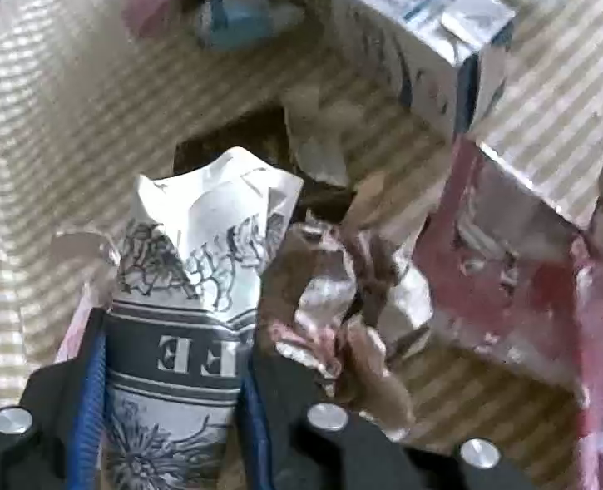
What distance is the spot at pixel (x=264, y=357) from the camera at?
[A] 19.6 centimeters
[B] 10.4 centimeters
B

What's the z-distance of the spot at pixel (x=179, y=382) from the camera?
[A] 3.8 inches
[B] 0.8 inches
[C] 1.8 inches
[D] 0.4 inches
A

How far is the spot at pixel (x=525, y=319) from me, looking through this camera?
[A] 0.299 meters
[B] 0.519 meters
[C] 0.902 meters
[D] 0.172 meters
D

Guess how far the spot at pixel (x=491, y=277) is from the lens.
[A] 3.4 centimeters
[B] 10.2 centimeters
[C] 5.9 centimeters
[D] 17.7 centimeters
D

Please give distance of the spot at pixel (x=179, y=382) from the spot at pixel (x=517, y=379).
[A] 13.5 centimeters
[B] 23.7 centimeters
A

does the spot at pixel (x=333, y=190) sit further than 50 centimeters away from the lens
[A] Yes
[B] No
B

